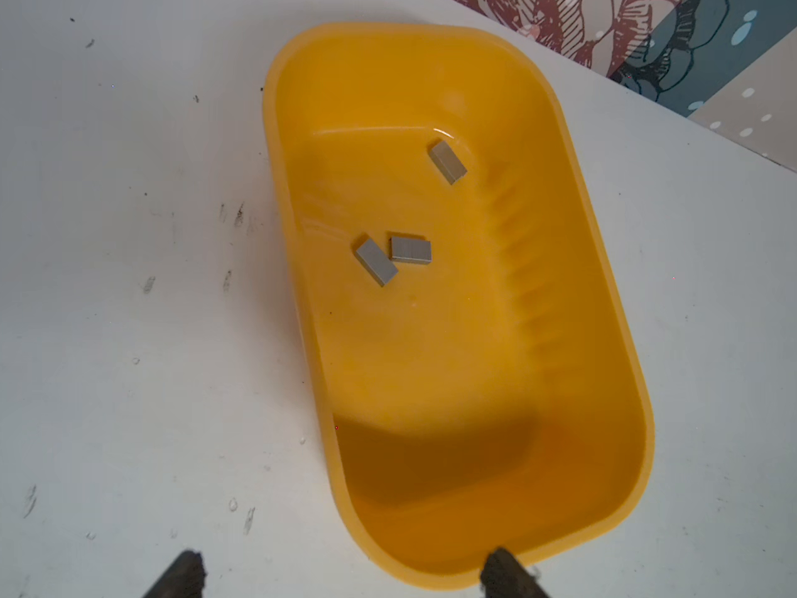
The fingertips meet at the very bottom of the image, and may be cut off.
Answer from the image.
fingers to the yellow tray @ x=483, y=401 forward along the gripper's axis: 148mm
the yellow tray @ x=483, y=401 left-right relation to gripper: right
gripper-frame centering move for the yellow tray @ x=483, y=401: 89mm to the right / 64mm down
